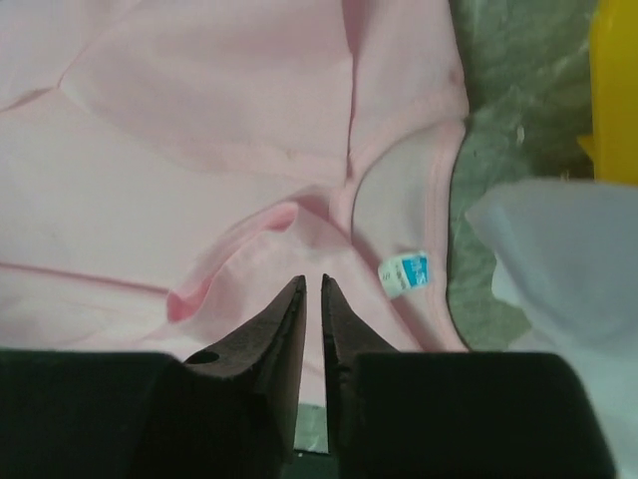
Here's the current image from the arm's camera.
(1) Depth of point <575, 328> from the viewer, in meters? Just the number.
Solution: 0.126
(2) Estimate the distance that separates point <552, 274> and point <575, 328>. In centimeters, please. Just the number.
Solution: 1.8
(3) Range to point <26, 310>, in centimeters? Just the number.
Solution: 39.6
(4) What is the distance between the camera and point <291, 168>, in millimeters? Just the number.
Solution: 226
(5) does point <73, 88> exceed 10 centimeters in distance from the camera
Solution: Yes
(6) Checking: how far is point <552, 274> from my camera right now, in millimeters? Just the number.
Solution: 128
